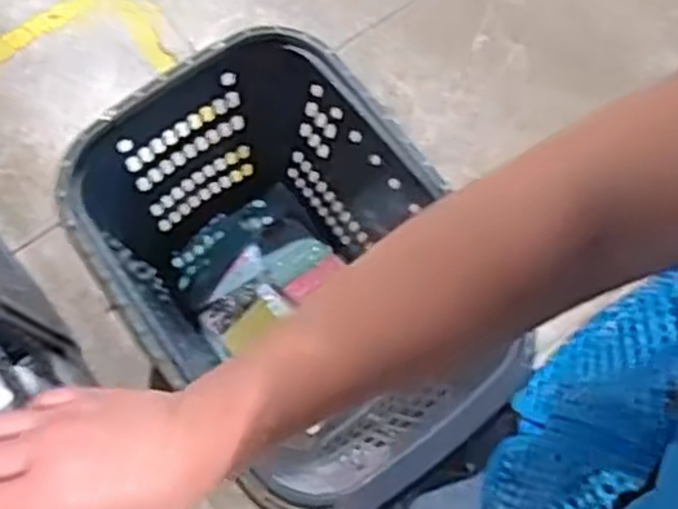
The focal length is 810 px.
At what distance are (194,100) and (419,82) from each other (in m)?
0.548

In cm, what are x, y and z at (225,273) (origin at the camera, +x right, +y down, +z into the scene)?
(-17.0, 2.8, 120.7)

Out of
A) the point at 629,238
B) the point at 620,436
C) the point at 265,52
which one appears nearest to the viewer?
the point at 629,238

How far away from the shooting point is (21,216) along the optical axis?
4.315ft

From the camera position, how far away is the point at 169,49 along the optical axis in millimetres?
1442

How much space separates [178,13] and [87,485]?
1.225 m

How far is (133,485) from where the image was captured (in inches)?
13.51

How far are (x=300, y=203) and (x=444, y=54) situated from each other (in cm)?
42.6

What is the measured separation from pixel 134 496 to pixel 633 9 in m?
1.421

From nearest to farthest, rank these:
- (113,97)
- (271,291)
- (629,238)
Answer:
(629,238), (271,291), (113,97)

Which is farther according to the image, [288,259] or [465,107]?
[465,107]

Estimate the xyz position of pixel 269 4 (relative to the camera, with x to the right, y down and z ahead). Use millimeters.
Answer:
(-127, -457, 1453)

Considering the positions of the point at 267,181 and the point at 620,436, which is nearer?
the point at 620,436

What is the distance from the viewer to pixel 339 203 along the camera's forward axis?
116.1 cm

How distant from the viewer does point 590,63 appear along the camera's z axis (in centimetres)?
147.1

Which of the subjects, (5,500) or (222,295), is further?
(222,295)

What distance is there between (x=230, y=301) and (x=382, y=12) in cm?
62.5

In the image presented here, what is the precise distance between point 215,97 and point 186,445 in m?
0.720

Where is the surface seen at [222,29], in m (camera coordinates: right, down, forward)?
(-0.212, -0.411, 1.450)

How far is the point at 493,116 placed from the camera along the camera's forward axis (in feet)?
4.684

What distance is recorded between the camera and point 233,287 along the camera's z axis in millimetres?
1190

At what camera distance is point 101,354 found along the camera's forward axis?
123.2cm

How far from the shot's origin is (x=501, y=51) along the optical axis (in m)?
1.467
